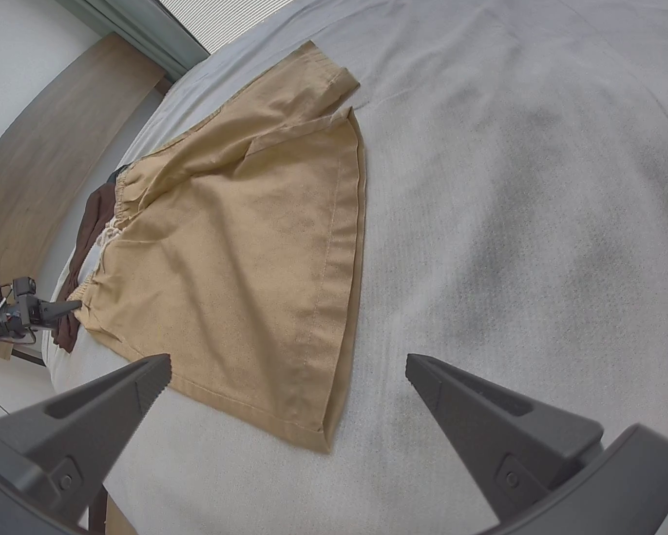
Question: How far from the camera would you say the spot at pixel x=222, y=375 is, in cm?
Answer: 17.4 centimeters.

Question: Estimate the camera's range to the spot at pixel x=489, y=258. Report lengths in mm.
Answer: 125 millimeters.

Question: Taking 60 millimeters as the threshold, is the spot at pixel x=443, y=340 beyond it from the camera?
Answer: Yes.

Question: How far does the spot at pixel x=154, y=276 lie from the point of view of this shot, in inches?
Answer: 10.8 inches.

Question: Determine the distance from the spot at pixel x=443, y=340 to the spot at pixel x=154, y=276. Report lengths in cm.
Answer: 32.1 centimeters.

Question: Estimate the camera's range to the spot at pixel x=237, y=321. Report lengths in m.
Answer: 0.187 meters.

